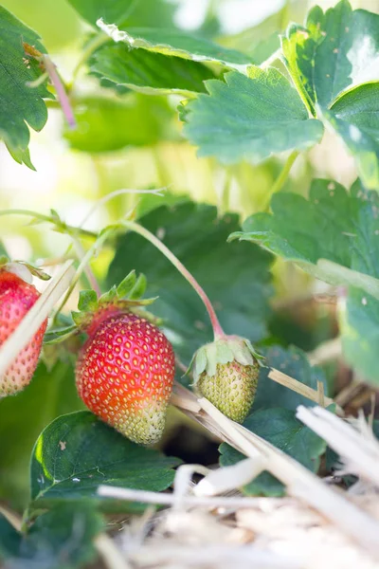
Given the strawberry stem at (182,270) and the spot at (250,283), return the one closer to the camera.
the strawberry stem at (182,270)
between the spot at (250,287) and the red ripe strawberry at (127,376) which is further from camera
the spot at (250,287)
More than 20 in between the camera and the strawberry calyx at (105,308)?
no
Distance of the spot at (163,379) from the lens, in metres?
approximately 0.266 m
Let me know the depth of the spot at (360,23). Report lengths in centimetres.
approximately 28.8 cm
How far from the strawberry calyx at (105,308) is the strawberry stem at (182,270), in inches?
approximately 1.0 in
